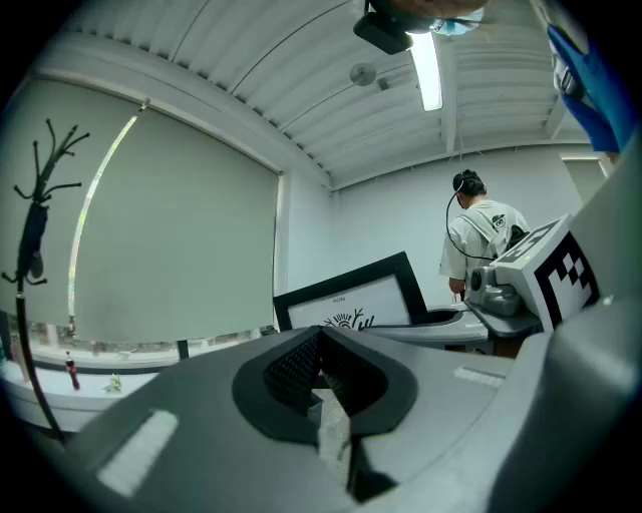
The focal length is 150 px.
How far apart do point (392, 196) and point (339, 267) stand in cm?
139.7

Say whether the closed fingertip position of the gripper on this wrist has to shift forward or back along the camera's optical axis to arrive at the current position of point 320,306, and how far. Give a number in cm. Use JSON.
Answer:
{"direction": "forward", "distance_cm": 4.1}

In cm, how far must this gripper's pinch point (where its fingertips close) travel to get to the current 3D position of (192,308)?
142.1

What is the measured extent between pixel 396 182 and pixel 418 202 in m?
0.486

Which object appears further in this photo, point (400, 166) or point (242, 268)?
point (400, 166)

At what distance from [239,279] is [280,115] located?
1.972 metres

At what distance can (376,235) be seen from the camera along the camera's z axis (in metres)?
2.209

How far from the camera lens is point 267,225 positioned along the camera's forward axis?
173.7 cm

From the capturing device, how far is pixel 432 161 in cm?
188.2

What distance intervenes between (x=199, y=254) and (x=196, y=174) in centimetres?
74.9

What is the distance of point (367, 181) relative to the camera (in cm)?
240.0

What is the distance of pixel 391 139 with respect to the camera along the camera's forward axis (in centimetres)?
177.1

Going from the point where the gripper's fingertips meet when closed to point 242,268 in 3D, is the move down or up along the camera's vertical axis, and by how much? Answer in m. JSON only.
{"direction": "down", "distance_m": 0.107}

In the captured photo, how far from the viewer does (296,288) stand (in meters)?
1.726

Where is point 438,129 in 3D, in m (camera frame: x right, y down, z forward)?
(1.663, -1.738, 1.459)

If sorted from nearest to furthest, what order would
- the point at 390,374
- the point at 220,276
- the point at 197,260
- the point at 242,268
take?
the point at 390,374
the point at 197,260
the point at 220,276
the point at 242,268

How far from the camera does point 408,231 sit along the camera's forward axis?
1.987m

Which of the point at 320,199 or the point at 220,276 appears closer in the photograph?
the point at 220,276

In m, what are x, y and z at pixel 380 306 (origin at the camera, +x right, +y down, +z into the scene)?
(0.055, 0.050, 0.130)

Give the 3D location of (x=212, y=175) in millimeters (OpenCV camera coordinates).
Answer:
(-1070, -750, 1206)

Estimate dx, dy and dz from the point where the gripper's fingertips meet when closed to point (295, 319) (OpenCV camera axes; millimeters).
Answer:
(-37, 21, 49)

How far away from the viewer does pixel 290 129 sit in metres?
1.654

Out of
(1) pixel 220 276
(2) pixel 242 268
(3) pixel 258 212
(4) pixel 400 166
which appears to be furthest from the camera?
(4) pixel 400 166

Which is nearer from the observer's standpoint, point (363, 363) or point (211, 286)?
point (363, 363)

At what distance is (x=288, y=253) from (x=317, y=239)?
0.622m

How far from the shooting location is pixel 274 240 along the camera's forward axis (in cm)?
180.4

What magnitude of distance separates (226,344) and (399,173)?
3.292 m
